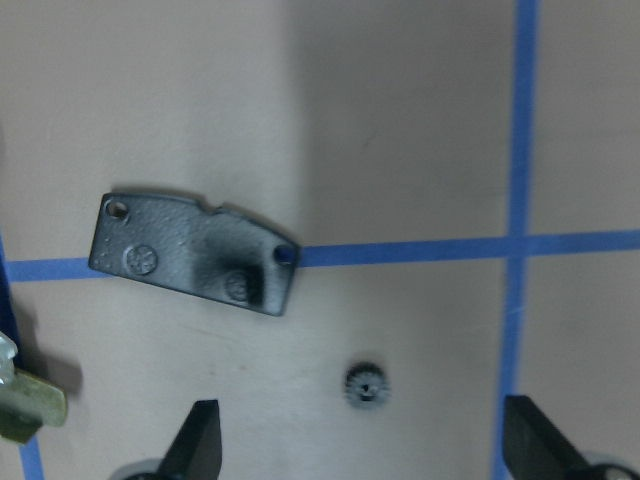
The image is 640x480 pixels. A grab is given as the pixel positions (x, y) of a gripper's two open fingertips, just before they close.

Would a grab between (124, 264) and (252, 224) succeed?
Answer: No

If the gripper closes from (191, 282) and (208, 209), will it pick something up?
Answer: No

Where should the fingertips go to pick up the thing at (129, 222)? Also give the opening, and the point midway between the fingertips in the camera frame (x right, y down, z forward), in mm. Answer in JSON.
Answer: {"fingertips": [[184, 311], [216, 177]], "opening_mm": 65, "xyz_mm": [-56, 2, 212]}

